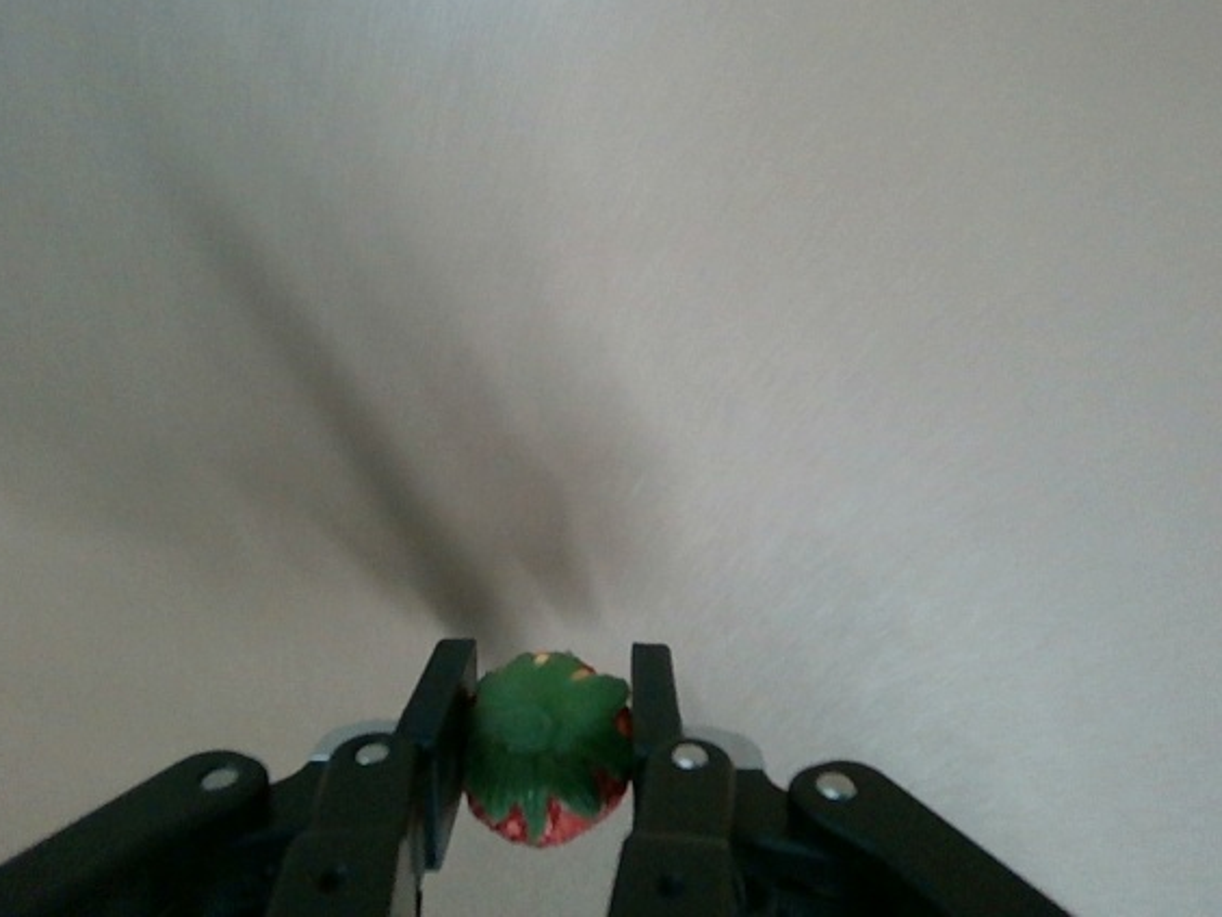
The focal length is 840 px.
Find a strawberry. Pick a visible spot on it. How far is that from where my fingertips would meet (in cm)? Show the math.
Where the fingertips would meet: pixel (552, 723), depth ≈ 16.4 cm
Strawberry: pixel (547, 748), depth ≈ 12.6 cm
Ahead = object depth - fingertip depth = 12.6 - 16.4 = -3.8 cm
Right of the fingertips ≈ 0.2 cm
Down from the fingertips ≈ -1.1 cm
Straight-line distance = sqrt(ahead^2 + right^2 + down^2) = sqrt((-3.8)^2 + 0.2^2 + (-1.1)^2) = 4.0 cm
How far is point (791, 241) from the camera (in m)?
0.178
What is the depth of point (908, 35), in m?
0.174
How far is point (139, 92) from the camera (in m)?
0.167
